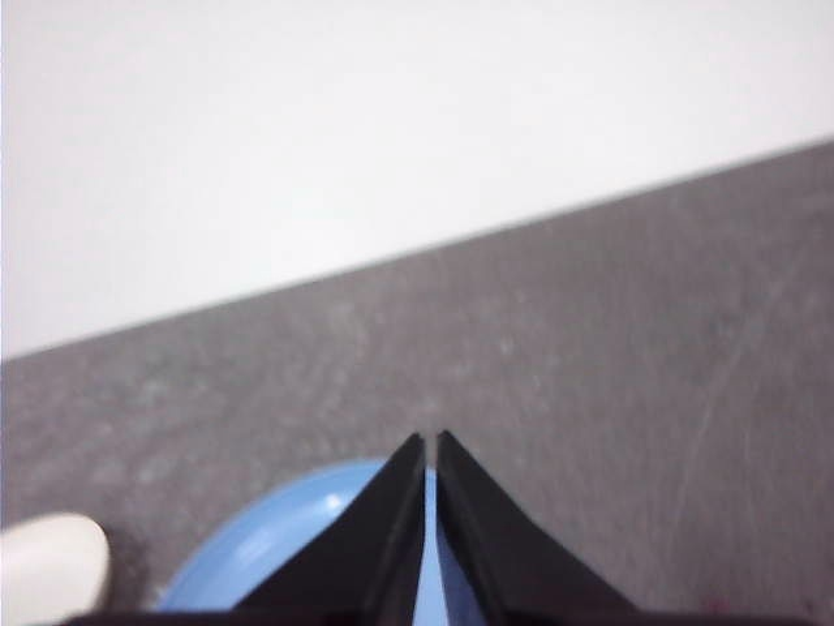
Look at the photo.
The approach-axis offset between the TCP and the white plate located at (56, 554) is 222 mm.
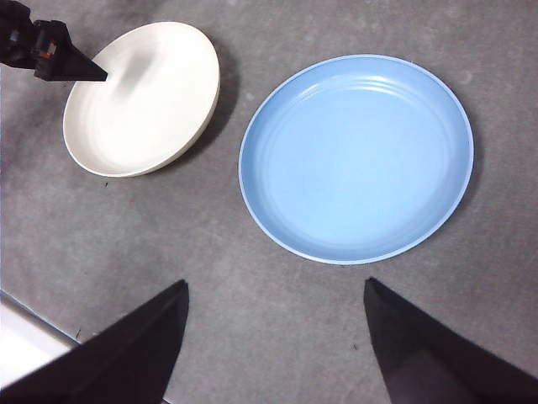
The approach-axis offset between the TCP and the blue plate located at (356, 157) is 235 mm.
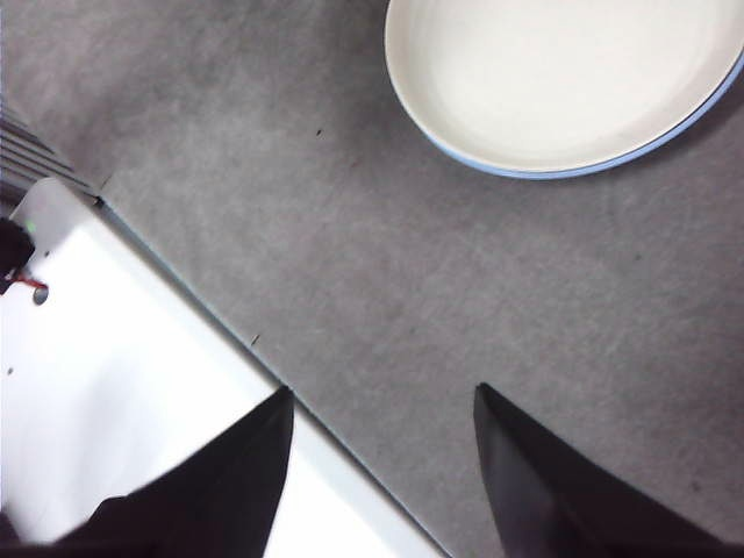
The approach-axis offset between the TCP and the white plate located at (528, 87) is 239 mm.
